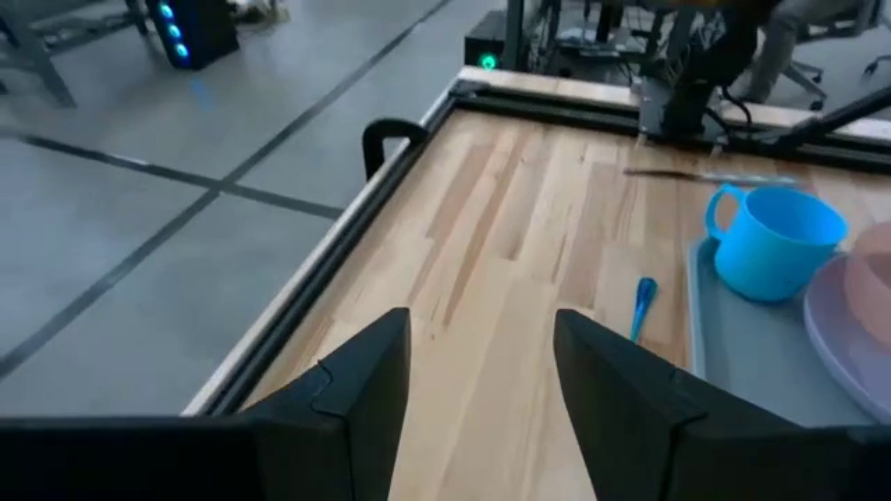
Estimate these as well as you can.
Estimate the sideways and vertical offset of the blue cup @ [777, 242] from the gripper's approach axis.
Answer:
right by 288 millimeters and down by 73 millimeters
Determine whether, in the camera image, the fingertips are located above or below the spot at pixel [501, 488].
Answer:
above
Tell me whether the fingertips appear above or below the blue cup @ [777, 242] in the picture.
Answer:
below
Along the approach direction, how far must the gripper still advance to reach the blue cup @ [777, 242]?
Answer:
290 millimeters
